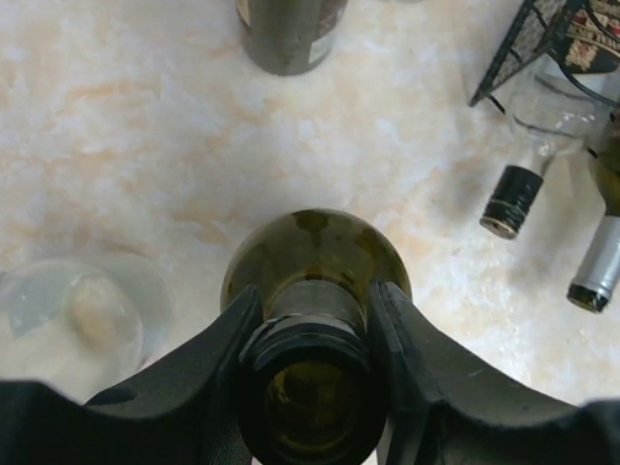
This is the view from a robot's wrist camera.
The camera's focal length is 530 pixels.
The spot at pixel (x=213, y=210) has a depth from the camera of 42.3 cm.
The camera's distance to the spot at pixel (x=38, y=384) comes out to 3.6 cm.
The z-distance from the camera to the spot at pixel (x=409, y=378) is 8.5 cm.
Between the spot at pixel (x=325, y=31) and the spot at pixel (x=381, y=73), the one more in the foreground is the spot at pixel (x=325, y=31).
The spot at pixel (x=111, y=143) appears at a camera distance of 41.7 cm.
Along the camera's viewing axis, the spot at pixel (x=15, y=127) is 41.3 cm out.
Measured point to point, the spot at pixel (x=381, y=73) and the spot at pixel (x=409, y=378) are 38.1 cm apart.
